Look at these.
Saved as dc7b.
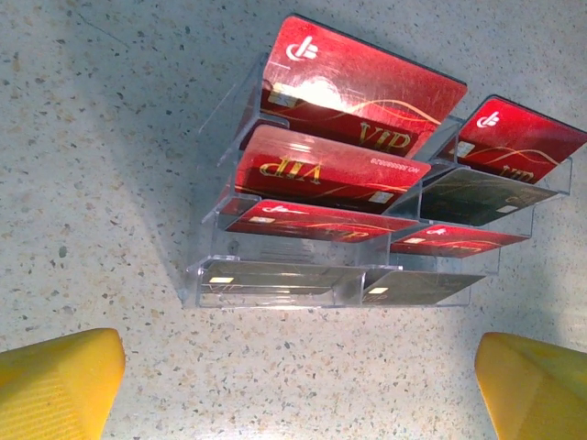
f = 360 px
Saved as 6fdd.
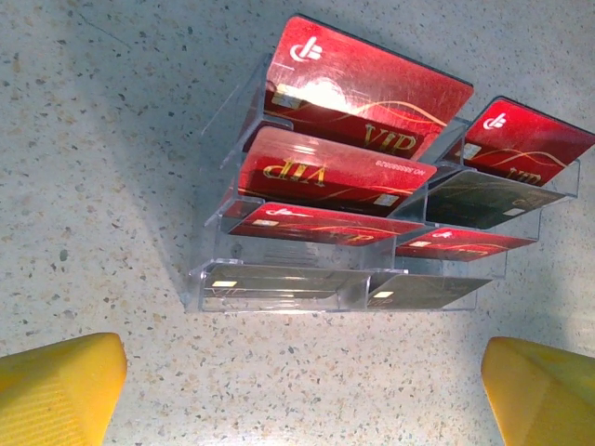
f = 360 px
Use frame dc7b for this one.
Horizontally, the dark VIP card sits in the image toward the right.
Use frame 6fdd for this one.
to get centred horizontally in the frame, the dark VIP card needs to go left.
